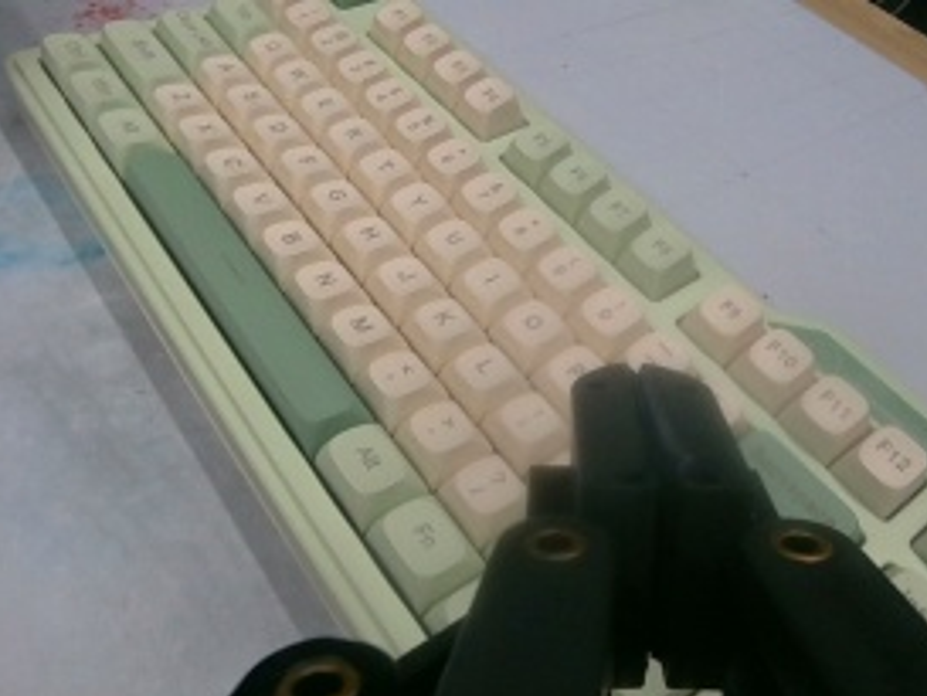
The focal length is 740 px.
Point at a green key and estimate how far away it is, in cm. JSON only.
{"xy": [307, 388], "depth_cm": 17.7}
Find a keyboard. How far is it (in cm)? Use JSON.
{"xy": [392, 256], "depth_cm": 20.8}
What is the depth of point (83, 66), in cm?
23.8
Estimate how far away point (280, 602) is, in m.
0.174
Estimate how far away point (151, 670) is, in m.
0.161
